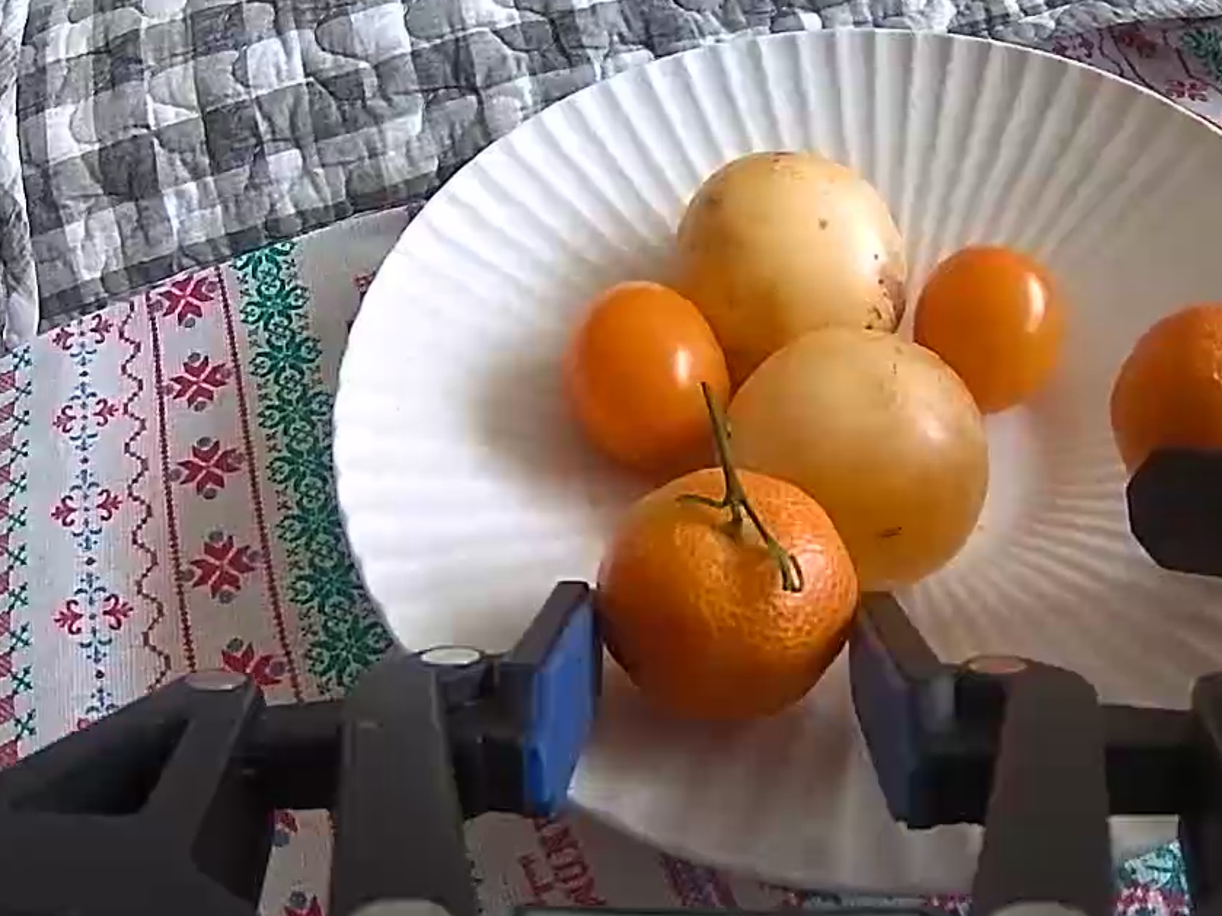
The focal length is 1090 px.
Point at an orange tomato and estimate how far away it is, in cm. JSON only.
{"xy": [986, 310], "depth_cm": 21.7}
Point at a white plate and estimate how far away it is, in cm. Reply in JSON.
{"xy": [468, 488], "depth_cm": 19.4}
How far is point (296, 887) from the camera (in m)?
0.168
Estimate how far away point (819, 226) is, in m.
0.216
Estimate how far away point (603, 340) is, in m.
0.201
